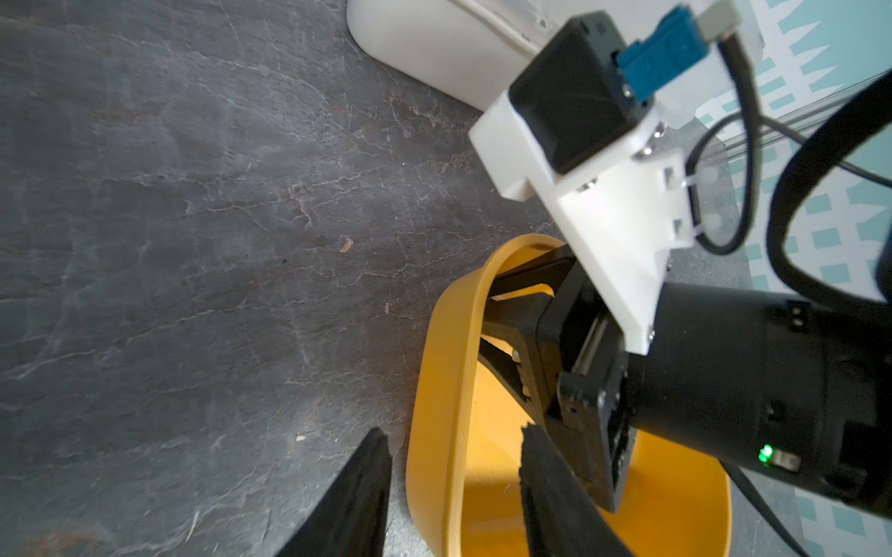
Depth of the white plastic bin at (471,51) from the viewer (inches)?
7.4 in or so.
